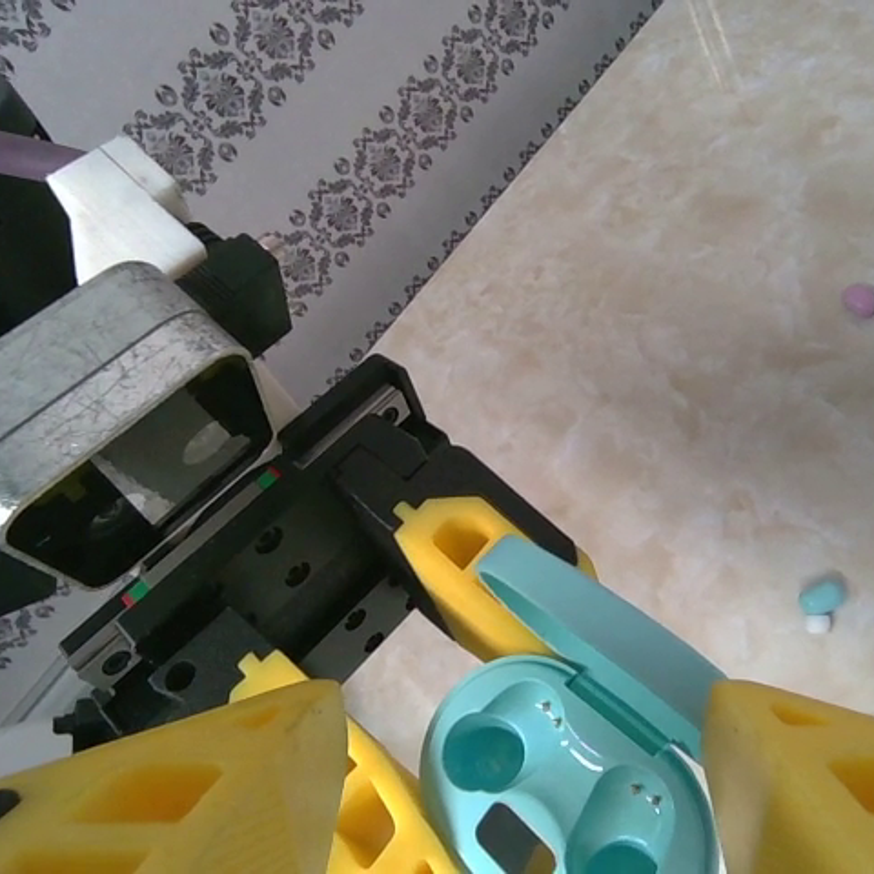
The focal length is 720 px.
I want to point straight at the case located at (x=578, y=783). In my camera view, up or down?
down

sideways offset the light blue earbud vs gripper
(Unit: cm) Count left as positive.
-14.5

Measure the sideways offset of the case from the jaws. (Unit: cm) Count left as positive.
-0.9

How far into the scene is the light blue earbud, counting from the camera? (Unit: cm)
34.5

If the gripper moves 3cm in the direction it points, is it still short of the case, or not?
no

